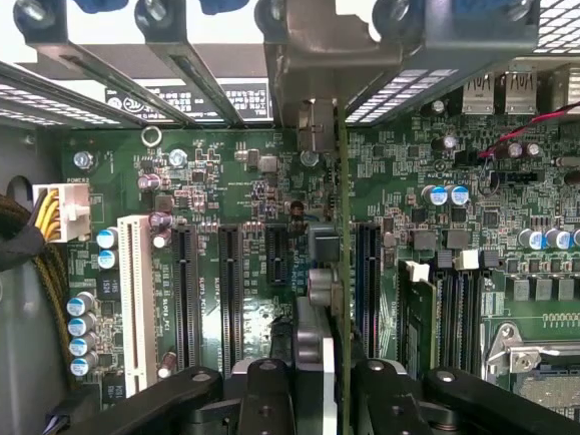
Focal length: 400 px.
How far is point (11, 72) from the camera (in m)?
0.086
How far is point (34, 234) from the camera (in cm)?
13.8
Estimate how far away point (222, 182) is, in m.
0.176
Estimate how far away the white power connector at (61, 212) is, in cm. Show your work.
True span ≈ 2.3 cm
Edge pixels: (60, 183), (63, 241)
Span in pixels = √((63 − 60)² + (241 − 183)²) = 58 px
Depth = focal length × true span ÷ span in pixels = 400 × 2.3 ÷ 58 = 15.9 cm
